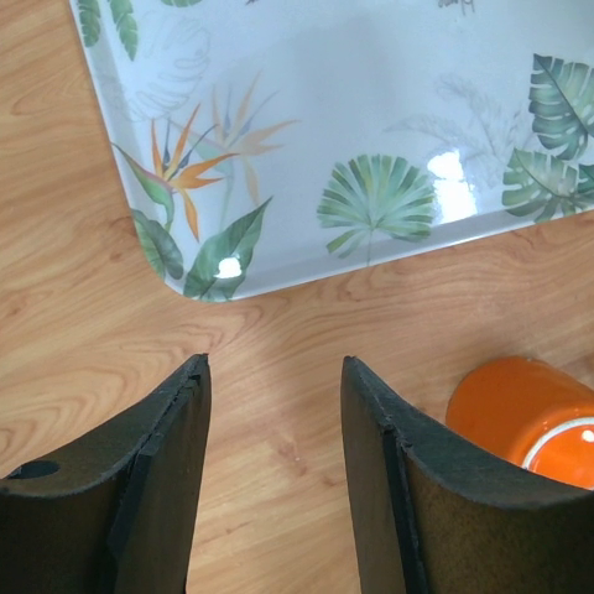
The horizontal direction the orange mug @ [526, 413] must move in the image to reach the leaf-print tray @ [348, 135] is left.
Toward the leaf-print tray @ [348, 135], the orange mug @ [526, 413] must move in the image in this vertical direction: up.
